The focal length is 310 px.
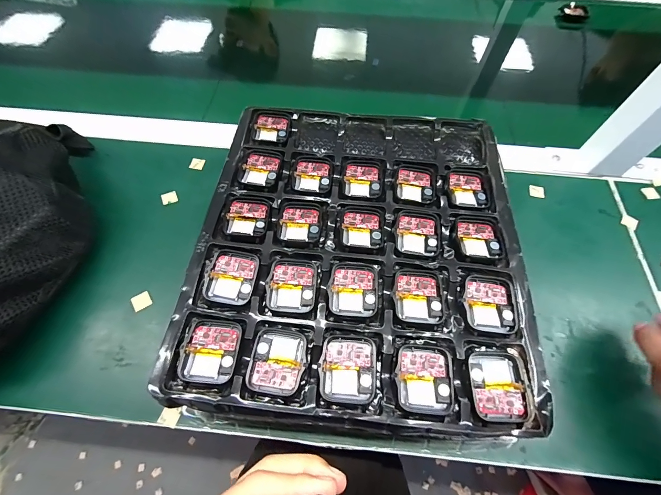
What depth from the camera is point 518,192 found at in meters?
0.358

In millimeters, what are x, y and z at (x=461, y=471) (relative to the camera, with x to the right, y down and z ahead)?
(350, 595, 824)

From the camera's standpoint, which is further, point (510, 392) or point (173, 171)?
point (173, 171)

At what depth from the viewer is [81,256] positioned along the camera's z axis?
0.299m

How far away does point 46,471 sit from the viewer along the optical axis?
79.1 cm

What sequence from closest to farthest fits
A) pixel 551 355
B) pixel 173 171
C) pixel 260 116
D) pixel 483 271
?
1. pixel 483 271
2. pixel 551 355
3. pixel 260 116
4. pixel 173 171

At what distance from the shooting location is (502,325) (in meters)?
0.226

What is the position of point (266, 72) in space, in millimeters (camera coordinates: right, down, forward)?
(-232, -634, 1120)

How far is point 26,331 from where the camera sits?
0.264m

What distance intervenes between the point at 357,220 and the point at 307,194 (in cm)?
5.4

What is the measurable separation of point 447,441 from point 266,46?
4.046 ft

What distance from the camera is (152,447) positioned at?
0.821m

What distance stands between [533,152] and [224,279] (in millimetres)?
389

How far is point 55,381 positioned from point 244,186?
0.765 ft

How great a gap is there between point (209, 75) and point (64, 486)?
4.050ft

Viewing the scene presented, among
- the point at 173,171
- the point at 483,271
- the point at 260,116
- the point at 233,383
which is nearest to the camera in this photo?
the point at 233,383

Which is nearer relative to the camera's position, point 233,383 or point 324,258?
point 233,383

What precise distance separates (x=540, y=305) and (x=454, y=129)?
19.7 centimetres

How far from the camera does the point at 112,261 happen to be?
1.001 ft

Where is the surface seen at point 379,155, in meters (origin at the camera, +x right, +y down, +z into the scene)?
(0.049, -0.094, 0.316)

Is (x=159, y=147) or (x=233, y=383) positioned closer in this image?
(x=233, y=383)

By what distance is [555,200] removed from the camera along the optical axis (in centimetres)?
34.8

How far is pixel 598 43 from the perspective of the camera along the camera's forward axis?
103.0 centimetres
